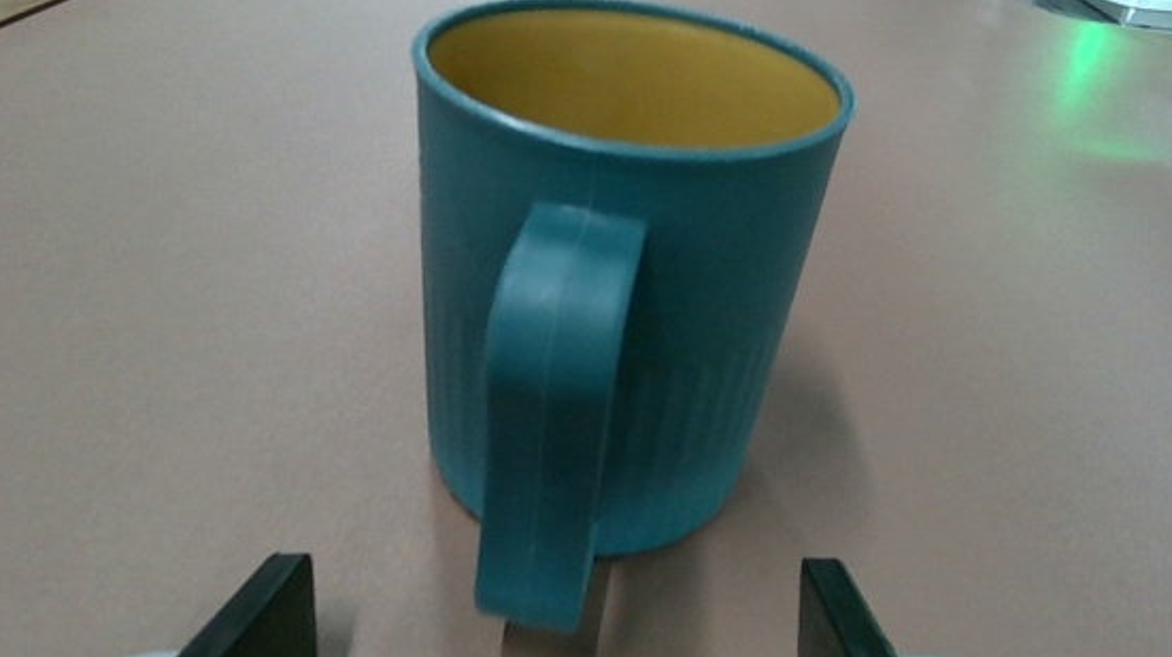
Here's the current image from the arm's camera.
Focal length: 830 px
### In actual dimensions, is the cup or the handle shorter in length?
Options: the cup | the handle
the handle

### Taking the handle as the starting point, is the cup up or down in the frame?
Options: up | down
up

